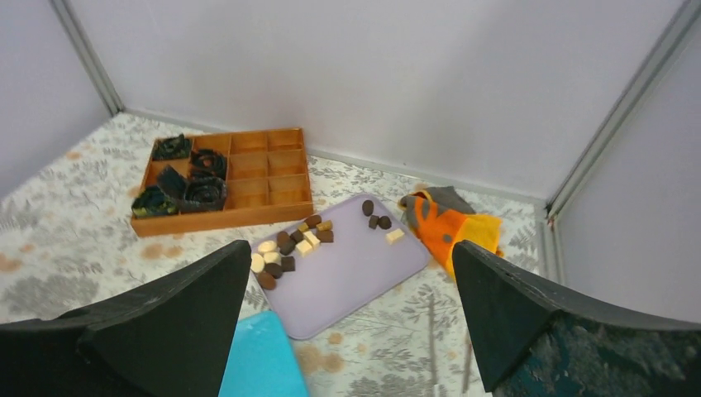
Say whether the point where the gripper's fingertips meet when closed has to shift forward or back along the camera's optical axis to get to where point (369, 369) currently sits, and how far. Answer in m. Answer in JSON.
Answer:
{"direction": "forward", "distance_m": 0.402}

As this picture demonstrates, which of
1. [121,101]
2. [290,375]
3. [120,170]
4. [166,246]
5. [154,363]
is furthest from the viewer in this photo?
[121,101]

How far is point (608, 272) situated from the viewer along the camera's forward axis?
1.908 ft

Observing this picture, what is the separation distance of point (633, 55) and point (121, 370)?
0.773m

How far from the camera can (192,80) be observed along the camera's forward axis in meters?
0.869

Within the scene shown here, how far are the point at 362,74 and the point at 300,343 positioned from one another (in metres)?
0.530

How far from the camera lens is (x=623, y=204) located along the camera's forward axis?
1.916 feet

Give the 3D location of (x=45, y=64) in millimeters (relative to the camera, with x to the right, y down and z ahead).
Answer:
(-708, -317, 810)

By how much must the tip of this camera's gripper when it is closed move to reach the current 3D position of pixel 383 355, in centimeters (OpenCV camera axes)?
(4.7, 22.5, 41.9)

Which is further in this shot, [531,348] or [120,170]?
[120,170]

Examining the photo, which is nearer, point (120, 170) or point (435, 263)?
point (435, 263)

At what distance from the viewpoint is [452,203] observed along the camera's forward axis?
2.424ft

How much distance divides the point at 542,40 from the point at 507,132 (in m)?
0.192

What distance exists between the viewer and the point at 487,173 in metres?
0.829

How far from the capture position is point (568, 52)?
608 mm

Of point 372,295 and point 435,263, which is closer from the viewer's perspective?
point 372,295

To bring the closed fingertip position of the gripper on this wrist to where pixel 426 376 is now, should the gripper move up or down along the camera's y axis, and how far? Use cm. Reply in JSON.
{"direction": "down", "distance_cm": 25.0}

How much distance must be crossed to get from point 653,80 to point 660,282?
0.333 meters

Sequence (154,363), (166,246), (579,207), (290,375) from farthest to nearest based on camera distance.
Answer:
(579,207) → (166,246) → (290,375) → (154,363)

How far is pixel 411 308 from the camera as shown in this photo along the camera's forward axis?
62.3cm

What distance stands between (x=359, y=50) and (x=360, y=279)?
0.444 m

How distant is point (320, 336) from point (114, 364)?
552mm

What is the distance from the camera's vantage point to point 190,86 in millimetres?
884

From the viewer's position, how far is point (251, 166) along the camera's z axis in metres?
0.825

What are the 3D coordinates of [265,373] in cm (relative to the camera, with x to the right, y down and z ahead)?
(-12.0, 23.2, 48.4)

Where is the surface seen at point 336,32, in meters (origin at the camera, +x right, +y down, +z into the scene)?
(-0.033, -0.330, 0.692)

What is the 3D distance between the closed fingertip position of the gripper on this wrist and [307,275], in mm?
526
